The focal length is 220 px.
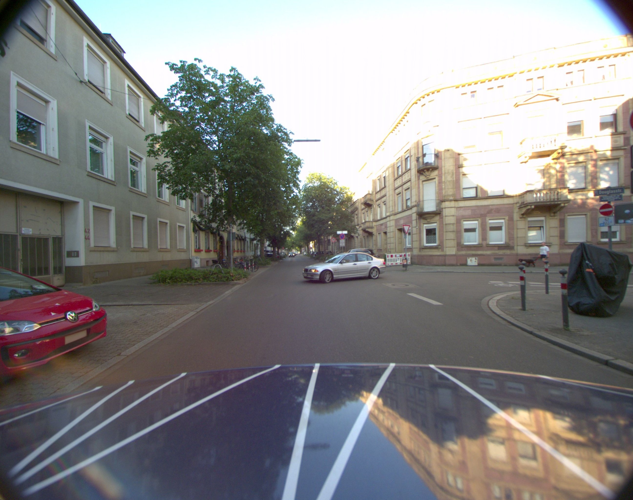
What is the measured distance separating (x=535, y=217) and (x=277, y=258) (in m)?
30.9

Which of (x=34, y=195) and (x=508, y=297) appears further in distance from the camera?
(x=34, y=195)

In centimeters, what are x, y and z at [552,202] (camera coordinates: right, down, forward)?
(1532, -328, 1453)

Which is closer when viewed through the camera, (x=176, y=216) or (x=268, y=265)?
(x=176, y=216)

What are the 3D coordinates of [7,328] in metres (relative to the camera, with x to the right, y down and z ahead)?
(-3.73, 0.92, 2.68)

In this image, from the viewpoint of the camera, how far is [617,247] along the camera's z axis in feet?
47.6

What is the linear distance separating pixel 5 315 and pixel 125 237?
455 inches

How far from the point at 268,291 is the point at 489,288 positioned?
29.9ft

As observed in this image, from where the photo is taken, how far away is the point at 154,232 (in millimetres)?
14880

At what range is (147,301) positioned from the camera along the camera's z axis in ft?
25.3

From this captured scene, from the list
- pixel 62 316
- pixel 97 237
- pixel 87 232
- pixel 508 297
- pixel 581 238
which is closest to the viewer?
pixel 62 316

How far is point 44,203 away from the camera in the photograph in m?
8.95

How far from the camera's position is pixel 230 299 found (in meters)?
8.18

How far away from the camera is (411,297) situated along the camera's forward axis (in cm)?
734

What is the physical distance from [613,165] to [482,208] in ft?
25.6

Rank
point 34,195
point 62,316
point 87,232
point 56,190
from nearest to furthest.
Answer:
point 62,316, point 34,195, point 56,190, point 87,232

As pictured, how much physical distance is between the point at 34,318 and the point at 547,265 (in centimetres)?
1174

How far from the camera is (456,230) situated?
17080 mm

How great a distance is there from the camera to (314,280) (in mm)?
10186

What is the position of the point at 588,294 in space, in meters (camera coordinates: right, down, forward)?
(5.67, 0.88, 4.67)

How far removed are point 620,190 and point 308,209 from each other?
3065cm

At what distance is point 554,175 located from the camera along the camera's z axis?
15.2 metres

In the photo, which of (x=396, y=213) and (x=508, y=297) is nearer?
(x=508, y=297)
